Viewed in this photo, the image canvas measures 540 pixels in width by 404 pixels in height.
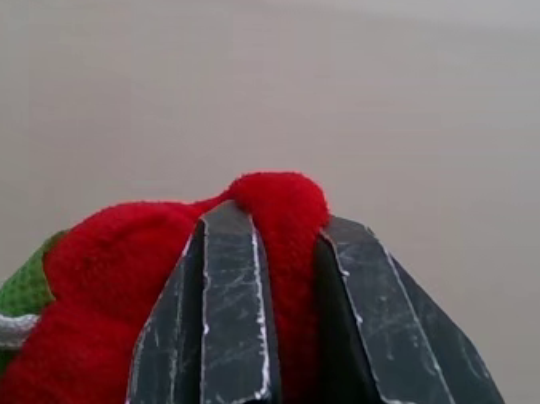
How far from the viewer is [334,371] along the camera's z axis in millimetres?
71

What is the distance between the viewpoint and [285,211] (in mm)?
90

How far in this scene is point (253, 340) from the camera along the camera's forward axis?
65 millimetres

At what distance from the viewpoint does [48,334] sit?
8.7cm

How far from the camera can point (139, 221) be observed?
96mm

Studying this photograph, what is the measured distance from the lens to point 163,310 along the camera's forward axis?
7.3 centimetres

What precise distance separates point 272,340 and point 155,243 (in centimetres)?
3.3

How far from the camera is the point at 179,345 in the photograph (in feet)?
0.22

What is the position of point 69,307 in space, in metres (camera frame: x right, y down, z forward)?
(-0.029, 0.015, 0.090)

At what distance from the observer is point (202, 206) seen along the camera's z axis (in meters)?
0.10

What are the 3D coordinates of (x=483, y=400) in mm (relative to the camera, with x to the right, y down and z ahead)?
(21, 19, 64)

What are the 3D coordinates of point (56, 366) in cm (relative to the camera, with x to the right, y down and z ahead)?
(-2.8, 2.2, 8.2)

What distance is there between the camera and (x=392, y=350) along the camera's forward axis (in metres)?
0.07
